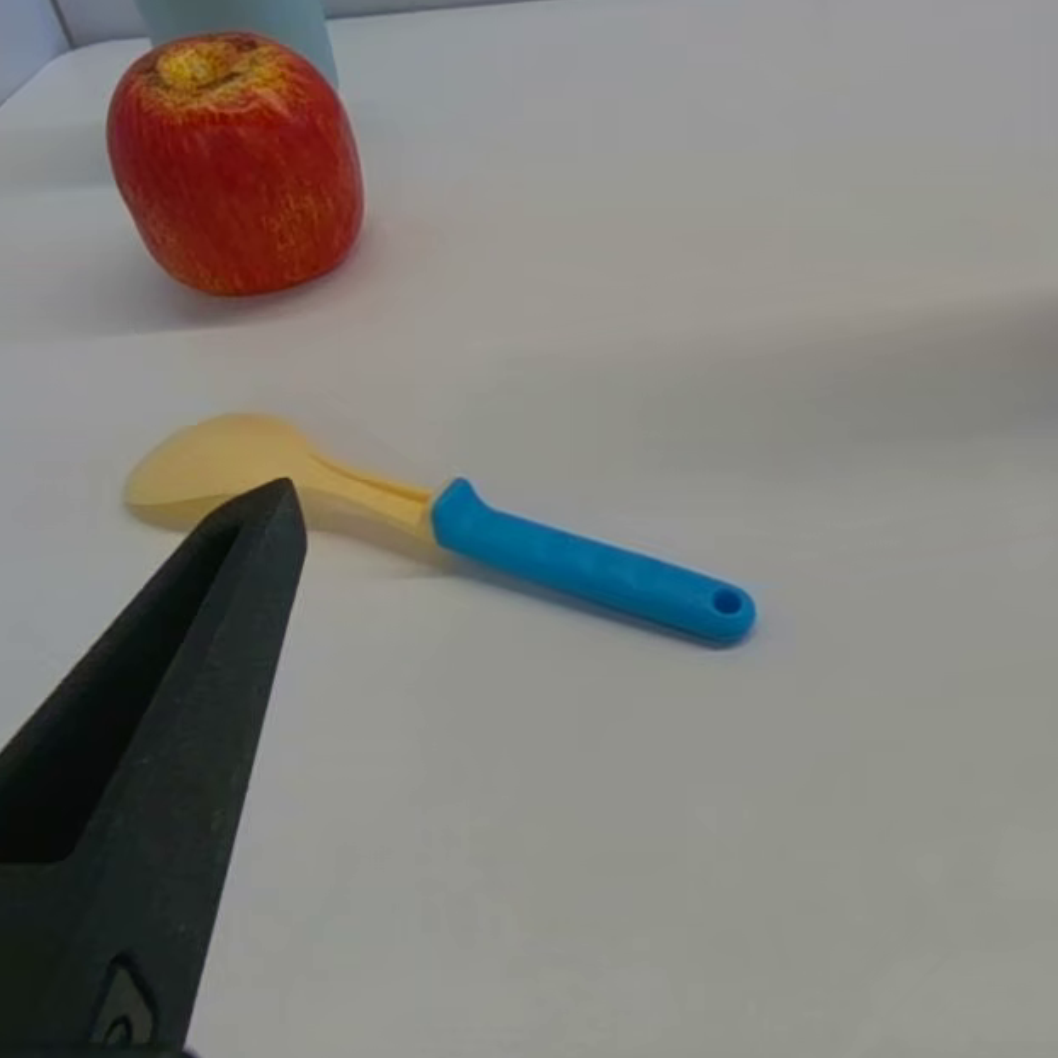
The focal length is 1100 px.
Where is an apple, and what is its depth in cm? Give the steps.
Location: (228, 133)
Opposite edges: (203, 34), (267, 292)
Size in the image = sqrt((267 - 203)**2 + (292 - 34)**2) = 266 px
Actual size ~ 8.0 cm
Depth = focal length * actual size / size in the image = 1100 * 8.0 / 266 = 33.1 cm
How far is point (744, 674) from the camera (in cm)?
23.2
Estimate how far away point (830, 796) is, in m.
0.208
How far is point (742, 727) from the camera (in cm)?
22.2
